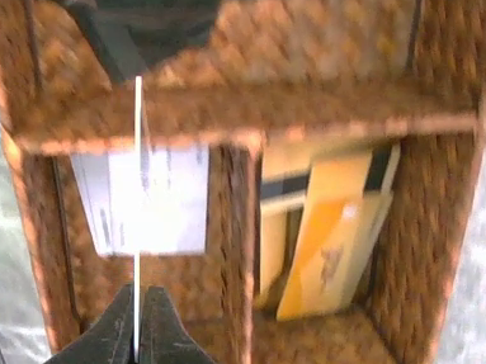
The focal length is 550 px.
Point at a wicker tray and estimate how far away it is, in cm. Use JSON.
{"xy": [368, 57], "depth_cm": 27.5}
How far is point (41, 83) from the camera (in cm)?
27.5
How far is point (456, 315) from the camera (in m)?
0.363
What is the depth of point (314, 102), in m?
0.243
